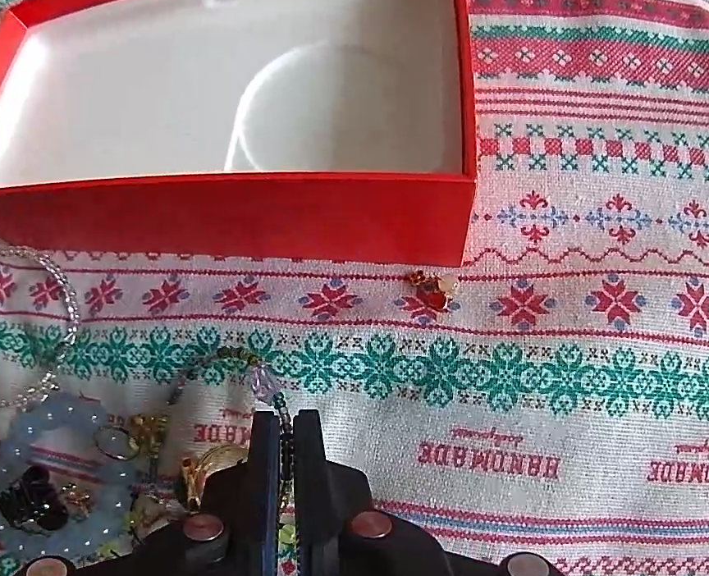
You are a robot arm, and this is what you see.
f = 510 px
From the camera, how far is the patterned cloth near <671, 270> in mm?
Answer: about 138 mm
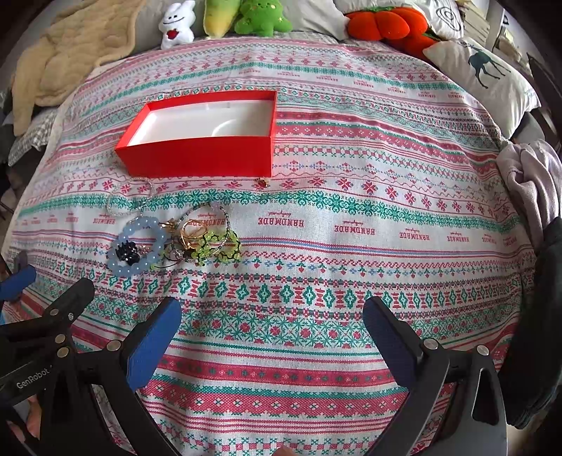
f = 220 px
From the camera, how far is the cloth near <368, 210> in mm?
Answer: about 206 mm
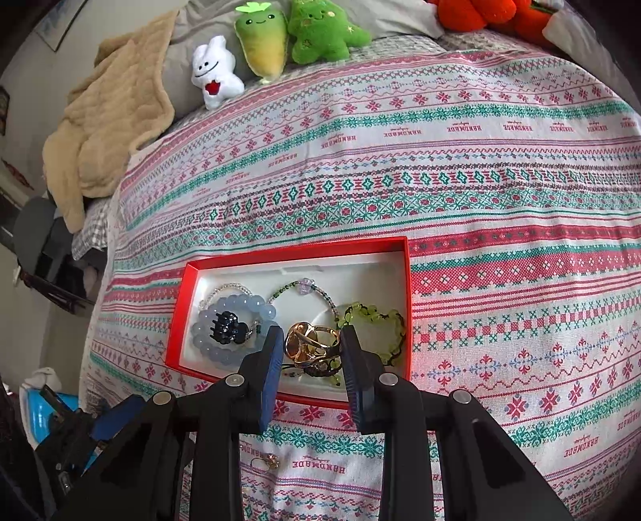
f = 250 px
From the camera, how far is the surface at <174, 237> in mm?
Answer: about 289 mm
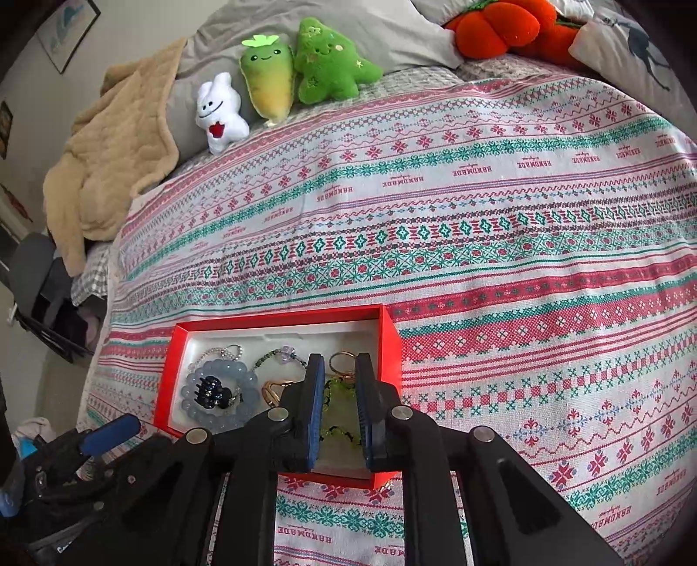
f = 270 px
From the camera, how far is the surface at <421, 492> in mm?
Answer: about 47 mm
